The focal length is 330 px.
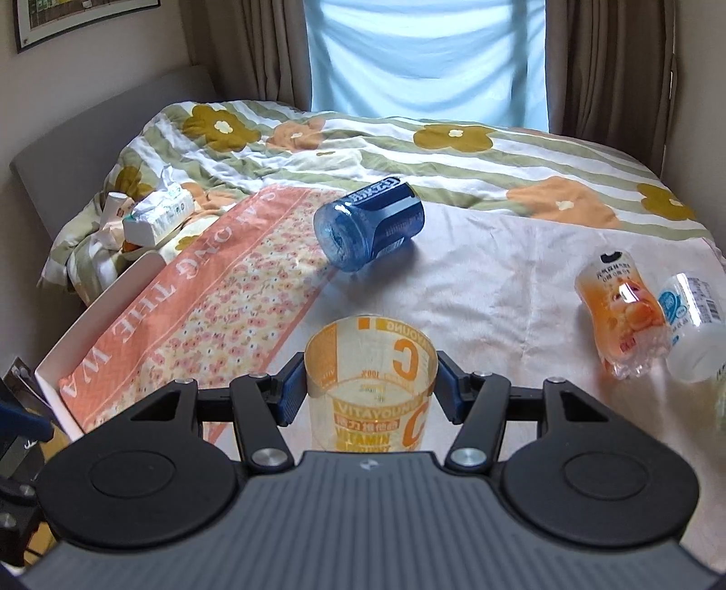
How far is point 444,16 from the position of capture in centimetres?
110.8

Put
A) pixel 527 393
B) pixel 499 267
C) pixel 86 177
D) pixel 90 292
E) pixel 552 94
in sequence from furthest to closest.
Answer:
1. pixel 552 94
2. pixel 86 177
3. pixel 90 292
4. pixel 499 267
5. pixel 527 393

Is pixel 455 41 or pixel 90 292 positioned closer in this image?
pixel 90 292

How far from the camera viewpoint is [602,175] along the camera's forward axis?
792 mm

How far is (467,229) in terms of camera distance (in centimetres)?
33.9

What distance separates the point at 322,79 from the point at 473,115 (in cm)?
75.4

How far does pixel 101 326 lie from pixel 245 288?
163 millimetres

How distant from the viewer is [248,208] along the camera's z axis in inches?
15.98

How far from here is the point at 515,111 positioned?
1287 mm

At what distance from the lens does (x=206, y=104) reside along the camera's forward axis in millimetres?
1134

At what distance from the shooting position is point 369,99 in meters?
1.468

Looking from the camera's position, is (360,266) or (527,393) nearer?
(527,393)

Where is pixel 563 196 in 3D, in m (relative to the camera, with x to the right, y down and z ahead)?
(0.481, -0.201, 0.713)

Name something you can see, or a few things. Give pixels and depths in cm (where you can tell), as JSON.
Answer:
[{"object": "clear orange-printed cup", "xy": [370, 363]}, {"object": "tissue pack", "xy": [157, 213], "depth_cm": 65.4}, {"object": "orange cup", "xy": [622, 313], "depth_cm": 17.3}, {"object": "flowered quilt", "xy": [409, 150], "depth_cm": 96.3}, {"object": "blue cup", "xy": [370, 225], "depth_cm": 27.5}]

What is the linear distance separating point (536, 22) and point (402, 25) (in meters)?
0.595

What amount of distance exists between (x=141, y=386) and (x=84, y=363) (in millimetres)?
83

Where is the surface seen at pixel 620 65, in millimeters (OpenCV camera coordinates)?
(979, -825, 823)

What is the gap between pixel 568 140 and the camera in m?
1.004
